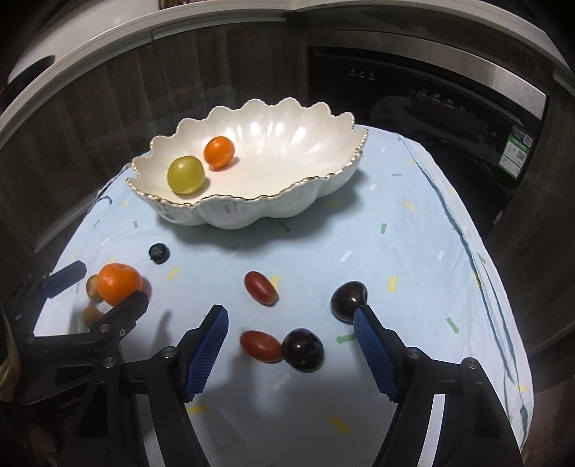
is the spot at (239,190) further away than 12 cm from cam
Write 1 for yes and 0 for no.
1
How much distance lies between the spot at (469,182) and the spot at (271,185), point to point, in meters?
Approximately 0.375 m.
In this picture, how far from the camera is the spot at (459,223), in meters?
Approximately 0.200 m.
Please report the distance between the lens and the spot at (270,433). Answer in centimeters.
Approximately 10.2 cm.
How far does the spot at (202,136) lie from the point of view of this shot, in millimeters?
Approximately 304 mm.
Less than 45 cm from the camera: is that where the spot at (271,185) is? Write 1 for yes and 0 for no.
1
